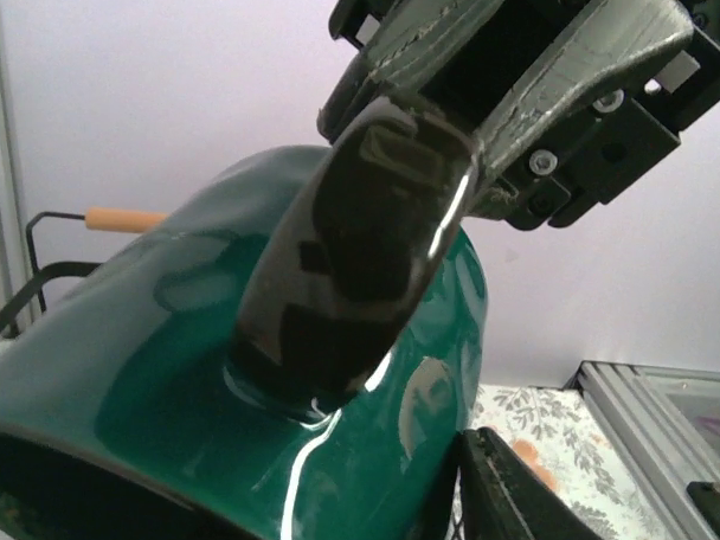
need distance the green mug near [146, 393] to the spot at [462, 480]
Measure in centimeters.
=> Roughly 5.7 cm in a straight line.
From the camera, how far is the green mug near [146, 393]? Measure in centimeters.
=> 6.0 cm or so.
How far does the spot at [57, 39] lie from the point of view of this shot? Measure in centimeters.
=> Close to 49.3 cm.
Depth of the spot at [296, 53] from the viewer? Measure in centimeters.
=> Its depth is about 51.3 cm.
